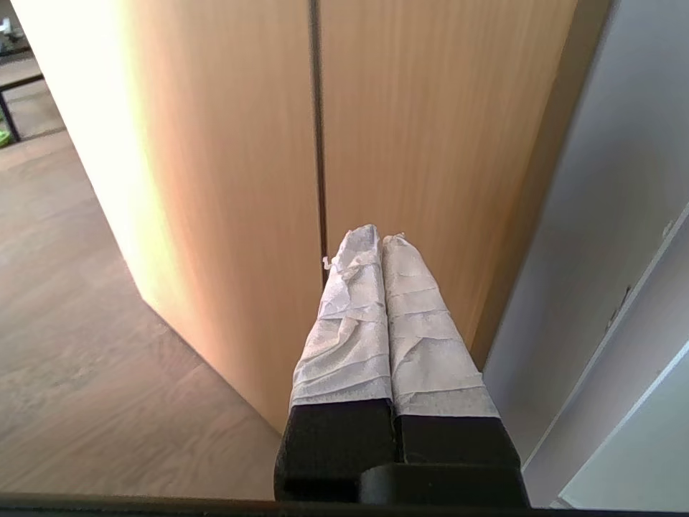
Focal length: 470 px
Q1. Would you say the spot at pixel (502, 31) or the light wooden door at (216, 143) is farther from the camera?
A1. My answer is the light wooden door at (216, 143).

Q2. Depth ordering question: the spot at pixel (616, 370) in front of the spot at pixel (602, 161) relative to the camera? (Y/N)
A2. N

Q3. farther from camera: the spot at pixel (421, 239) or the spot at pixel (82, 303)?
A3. The spot at pixel (82, 303), by depth.

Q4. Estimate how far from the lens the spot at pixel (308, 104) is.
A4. Estimated at 34.3 cm.

